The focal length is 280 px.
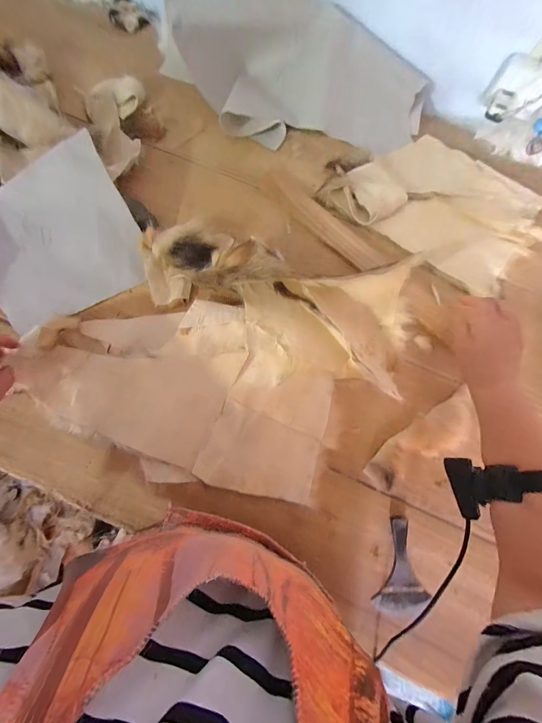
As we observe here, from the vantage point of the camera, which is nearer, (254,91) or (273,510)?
(273,510)

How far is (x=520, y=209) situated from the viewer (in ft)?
1.733

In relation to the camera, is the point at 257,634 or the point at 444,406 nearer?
the point at 257,634

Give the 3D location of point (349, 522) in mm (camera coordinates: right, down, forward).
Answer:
(117, 241, 422)

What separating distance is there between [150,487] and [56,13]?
3.216 ft

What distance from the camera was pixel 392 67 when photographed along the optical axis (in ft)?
1.756

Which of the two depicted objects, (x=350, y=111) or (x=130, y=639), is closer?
(x=130, y=639)

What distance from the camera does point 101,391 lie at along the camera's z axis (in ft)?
1.450

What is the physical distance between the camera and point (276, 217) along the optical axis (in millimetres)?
531

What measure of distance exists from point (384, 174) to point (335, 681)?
0.690 metres

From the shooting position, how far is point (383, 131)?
1.953ft

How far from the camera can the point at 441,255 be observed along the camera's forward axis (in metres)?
0.504

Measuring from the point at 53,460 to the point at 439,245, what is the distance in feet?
2.399

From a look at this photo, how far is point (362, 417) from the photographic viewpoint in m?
0.454

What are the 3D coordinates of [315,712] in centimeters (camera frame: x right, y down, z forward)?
(2.9, 22.9, 18.5)

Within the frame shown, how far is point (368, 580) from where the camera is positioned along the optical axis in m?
0.409

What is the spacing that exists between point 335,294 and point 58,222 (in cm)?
48.1

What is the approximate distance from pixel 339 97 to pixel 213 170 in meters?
0.300

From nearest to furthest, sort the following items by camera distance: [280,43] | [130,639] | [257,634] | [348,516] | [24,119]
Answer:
[130,639]
[257,634]
[348,516]
[24,119]
[280,43]

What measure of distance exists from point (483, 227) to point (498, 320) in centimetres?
25.4

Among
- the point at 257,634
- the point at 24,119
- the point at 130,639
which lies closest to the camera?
the point at 130,639

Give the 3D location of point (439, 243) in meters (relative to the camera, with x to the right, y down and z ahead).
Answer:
(0.303, -0.212, 0.509)

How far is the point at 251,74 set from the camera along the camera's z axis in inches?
22.53
